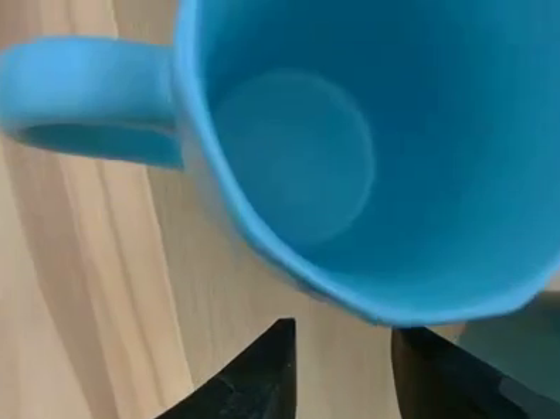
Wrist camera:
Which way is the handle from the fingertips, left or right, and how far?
4.7 centimeters left.

